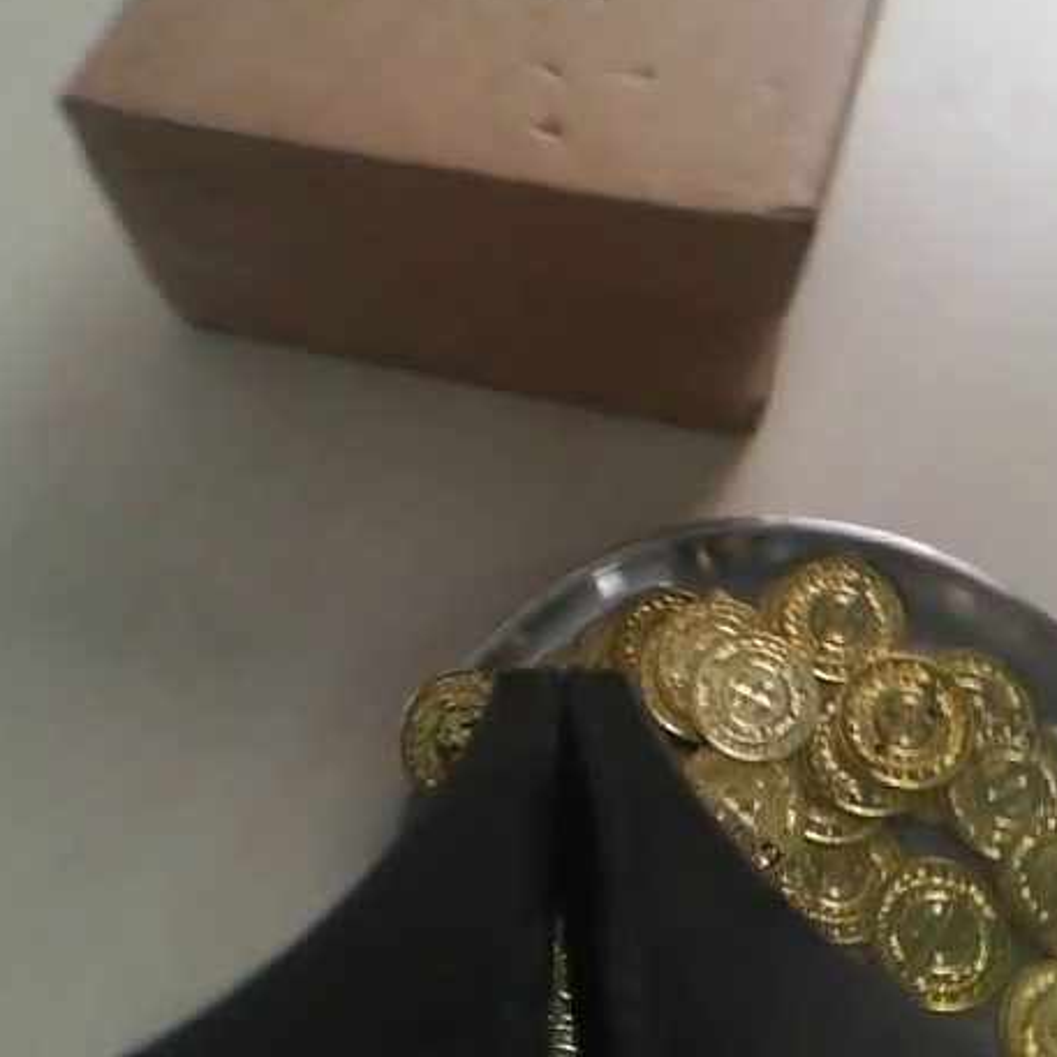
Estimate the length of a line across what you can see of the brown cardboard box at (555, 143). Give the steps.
Real size ≈ 19.0 cm
Edges: (92, 58), (822, 192)
Apparent size = √((822 − 92)² + (192 − 58)²) = 742 px
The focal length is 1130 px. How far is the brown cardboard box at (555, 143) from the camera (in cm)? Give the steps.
Depth = focal length × real size / apparent size = 1130 × 19.0 / 742 = 28.9 cm
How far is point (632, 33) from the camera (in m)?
0.29
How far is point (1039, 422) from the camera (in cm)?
34.2
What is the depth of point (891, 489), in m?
0.34
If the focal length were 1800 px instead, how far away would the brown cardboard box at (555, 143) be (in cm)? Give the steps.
Depth = focal length × real size / apparent size = 1800 × 19.0 / 742 = 46.1 cm
